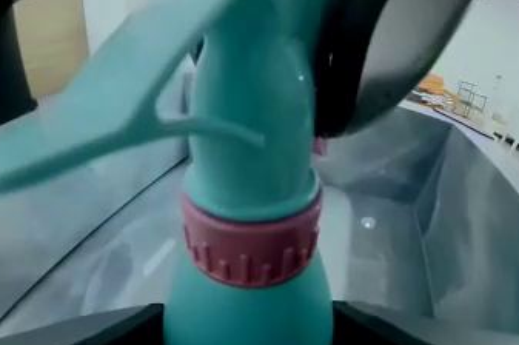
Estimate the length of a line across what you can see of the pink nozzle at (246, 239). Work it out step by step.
Real size ≈ 3.3 cm
Edge pixels: (186, 242), (316, 236)
Size in the image = √((316 - 186)² + (242 - 236)²) = 130 px
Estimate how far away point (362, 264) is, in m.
0.22
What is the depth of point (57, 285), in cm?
17.4
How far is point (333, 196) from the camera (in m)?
0.30
